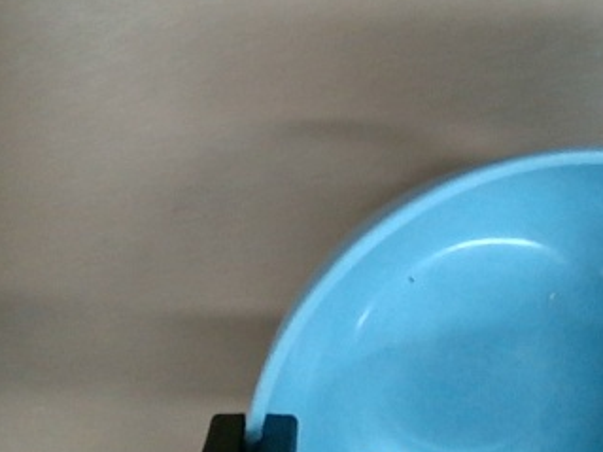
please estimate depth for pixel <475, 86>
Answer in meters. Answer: 0.200 meters
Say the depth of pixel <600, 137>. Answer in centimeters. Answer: 20.4 centimeters
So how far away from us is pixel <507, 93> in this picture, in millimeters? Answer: 201 millimeters
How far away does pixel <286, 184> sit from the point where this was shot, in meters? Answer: 0.206 meters
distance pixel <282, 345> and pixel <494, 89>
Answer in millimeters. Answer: 98 millimeters
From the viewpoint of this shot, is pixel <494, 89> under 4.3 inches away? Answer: no
